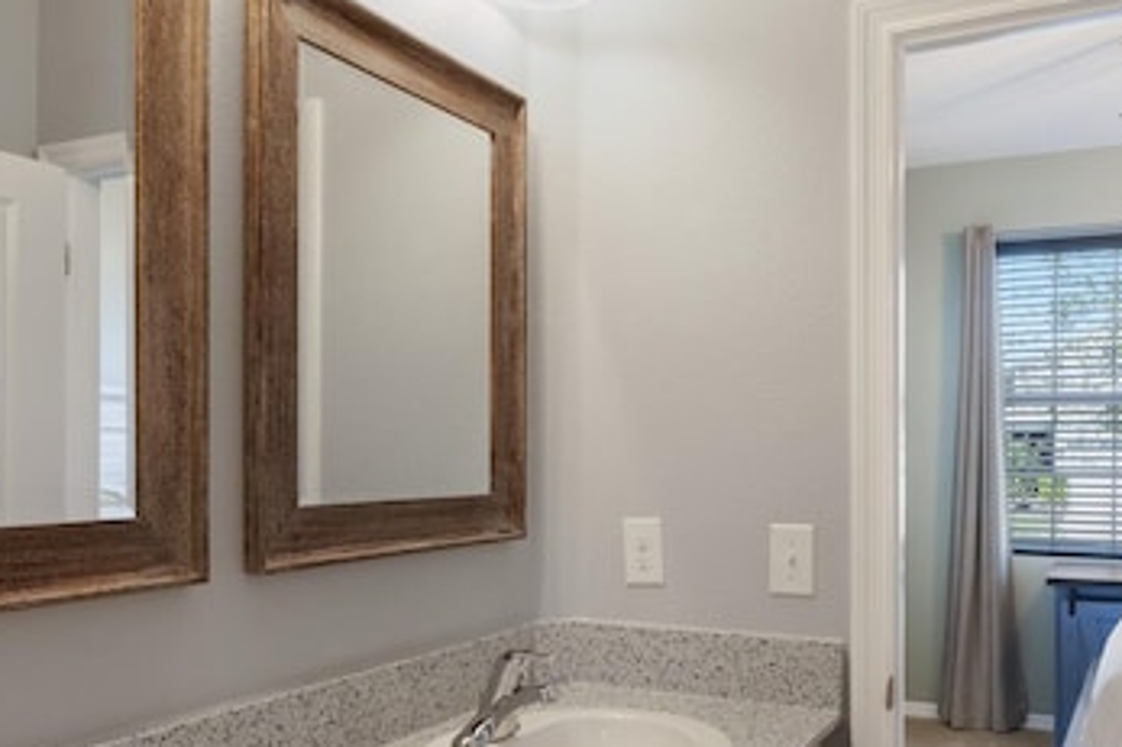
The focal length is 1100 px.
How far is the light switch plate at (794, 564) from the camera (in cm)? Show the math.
Endpoints: (792, 523), (791, 596)
True size ≈ 12.4 cm
Apparent size = √((792 - 791)² + (596 - 523)²) = 73 px
Distance from the camera = focal length × true size / apparent size = 1100 × 12.4 / 73 = 186.8 cm
